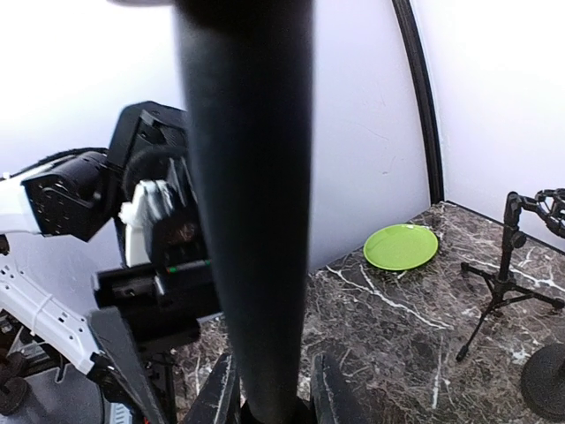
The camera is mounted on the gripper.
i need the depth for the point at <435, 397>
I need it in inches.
The range from the camera to the point at <435, 397> is 11.5 in.
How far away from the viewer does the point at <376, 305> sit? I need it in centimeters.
Looking through the camera, the point at <376, 305> is about 46.8 cm away.
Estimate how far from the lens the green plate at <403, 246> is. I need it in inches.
Seen from the camera, the green plate at <403, 246> lies at a depth of 22.3 in.
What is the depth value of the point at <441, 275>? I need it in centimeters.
Along the camera's viewing axis, the point at <441, 275> is 47.1 cm out.
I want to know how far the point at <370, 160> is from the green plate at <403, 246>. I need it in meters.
The real-world distance between the point at <370, 160> and the green plate at <403, 246> is approximately 0.200 m.
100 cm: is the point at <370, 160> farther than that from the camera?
No.
